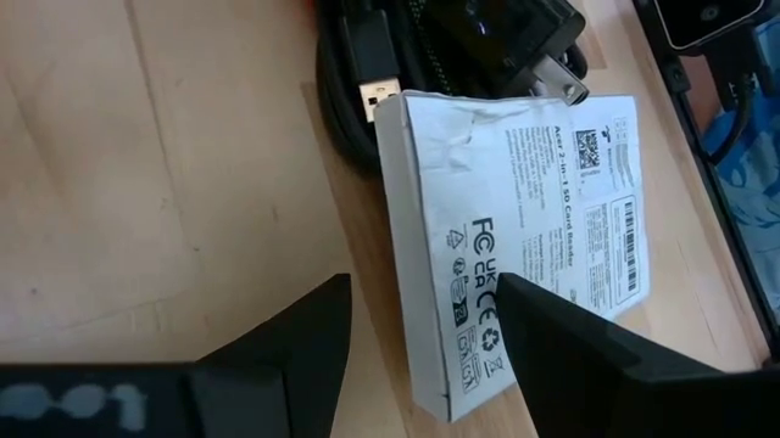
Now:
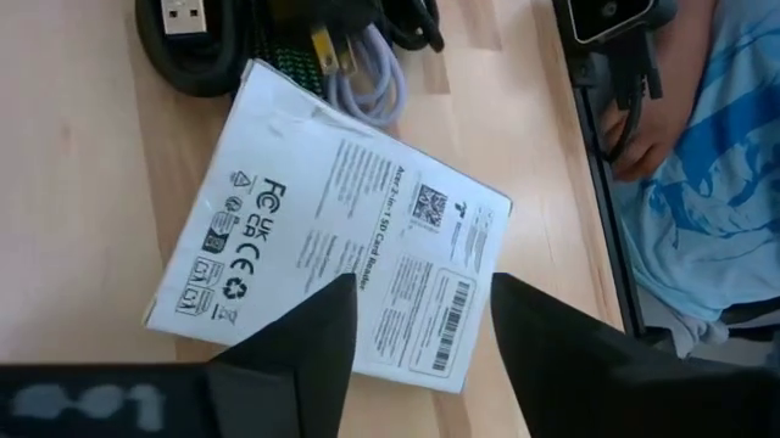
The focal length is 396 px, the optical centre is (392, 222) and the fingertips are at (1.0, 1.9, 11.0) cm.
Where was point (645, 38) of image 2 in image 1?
[751, 33]
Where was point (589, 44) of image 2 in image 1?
[686, 49]
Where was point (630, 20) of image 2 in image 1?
[736, 22]
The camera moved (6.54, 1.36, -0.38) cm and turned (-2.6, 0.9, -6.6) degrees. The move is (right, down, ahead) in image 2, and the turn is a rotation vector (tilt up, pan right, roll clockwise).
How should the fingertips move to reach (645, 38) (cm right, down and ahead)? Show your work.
Same point in image 1: (751, 33)
Lens distortion: small
Corrected for the turn = (751, 33) rotated by (2.6, -0.9, 6.6) degrees = (767, 56)
Parallax in x = 767 - 645 = 122 px
Pixels from centre = 767 - 392 = 375 px
Depth = (focal length * move right - pixels from centre * move ahead) / parallax = (396 * 6.54 - 375 * (-0.38)) / 122 = (2589.84 - (-142.5)) / 122 = 2732.34 / 122 = 22.4 cm
Right of the camera ~ 14.5 cm
Down from the camera ~ -10.6 cm
From the fingertips = (right, down, depth) - fingertips = (14.5, -10.6, 22.4) - (1.0, 1.9, 11.0) = (13.5, -12.5, 11.4) cm
Is that point where the fingertips would close? no
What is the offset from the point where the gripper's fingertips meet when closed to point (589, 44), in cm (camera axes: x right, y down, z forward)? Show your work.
Same point in image 1: (686, 49)
Lens distortion: small
Corrected for the turn = (686, 49) rotated by (2.6, -0.9, 6.6) degrees = (701, 65)
Parallax in x = 701 - 589 = 112 px
Pixels from centre = 701 - 392 = 309 px
Depth = (focal length * move right - pixels from centre * move ahead) / parallax = (396 * 6.54 - 309 * (-0.38)) / 112 = (2589.84 - (-117.42)) / 112 = 2707.26 / 112 = 24.2 cm
Right of the camera = (x - centre x) * depth / focal length = (589 - 392) * 24.2 / 396 = 12.0 cm
Down from the camera = (y - centre y) * depth / focal length = (44 - 222) * 24.2 / 396 = -10.9 cm
From the fingertips = (right, down, depth) - fingertips = (12.0, -10.9, 24.2) - (1.0, 1.9, 11.0) = (11.0, -12.8, 13.2) cm
Is that point where the fingertips would close? no
